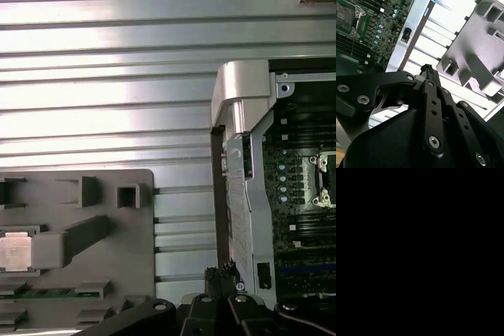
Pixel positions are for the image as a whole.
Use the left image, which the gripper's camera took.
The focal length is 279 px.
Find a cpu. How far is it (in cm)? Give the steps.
Pixel: (14, 250)
Edge pixels: (14, 232), (14, 271)
Span in pixels = 271 - 232 = 39 px
Actual span ≈ 4.9 cm
Distance = focal length × actual span / span in pixels = 279 × 4.9 / 39 = 35.1 cm
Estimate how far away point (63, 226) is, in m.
0.369
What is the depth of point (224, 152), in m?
0.351
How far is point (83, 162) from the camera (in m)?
0.380
